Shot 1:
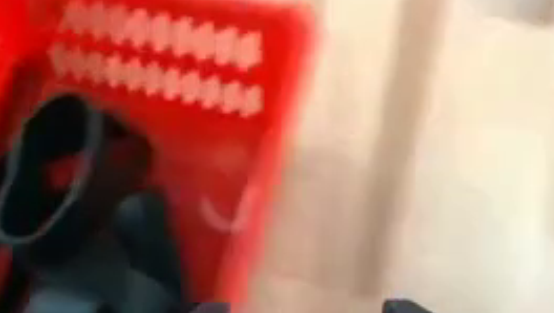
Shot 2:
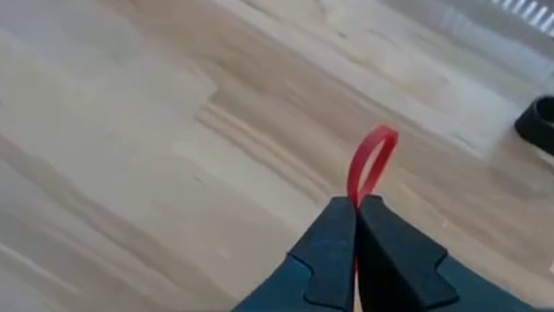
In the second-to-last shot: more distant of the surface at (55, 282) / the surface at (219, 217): the surface at (219, 217)
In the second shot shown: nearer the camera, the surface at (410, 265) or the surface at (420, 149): the surface at (410, 265)
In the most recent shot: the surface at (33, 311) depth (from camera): 174mm
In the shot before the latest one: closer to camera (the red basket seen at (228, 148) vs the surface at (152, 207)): the surface at (152, 207)
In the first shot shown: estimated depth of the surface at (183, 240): 219mm
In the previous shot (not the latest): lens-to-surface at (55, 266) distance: 189mm
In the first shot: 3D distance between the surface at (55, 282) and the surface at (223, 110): 78mm
